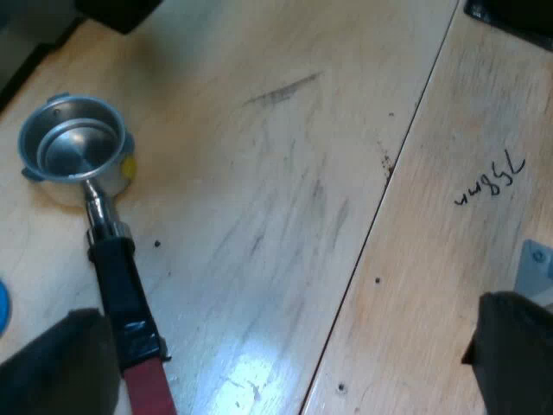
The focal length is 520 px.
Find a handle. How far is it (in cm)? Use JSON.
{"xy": [139, 343], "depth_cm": 27.3}
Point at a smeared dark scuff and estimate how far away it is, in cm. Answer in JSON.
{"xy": [271, 98], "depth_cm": 37.8}
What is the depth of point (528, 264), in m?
0.352
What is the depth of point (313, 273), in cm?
33.0
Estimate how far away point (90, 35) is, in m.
0.377
